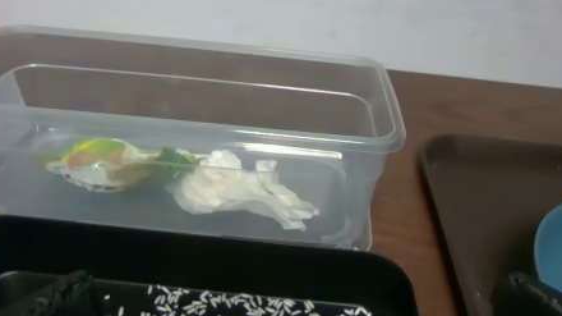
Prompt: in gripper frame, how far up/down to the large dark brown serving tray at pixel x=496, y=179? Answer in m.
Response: 0.126 meters down.

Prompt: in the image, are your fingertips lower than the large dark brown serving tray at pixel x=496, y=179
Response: Yes.

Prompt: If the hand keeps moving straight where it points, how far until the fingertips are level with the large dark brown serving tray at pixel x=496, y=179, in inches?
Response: Around 10.5 inches.

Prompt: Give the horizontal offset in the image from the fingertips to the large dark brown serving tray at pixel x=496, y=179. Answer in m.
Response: 0.187 meters to the right.

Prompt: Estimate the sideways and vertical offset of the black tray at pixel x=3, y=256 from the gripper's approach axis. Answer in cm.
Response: 18.1 centimeters to the left, 10.0 centimeters down.

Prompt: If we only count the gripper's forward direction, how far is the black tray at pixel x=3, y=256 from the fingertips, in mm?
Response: Around 127 millimeters.

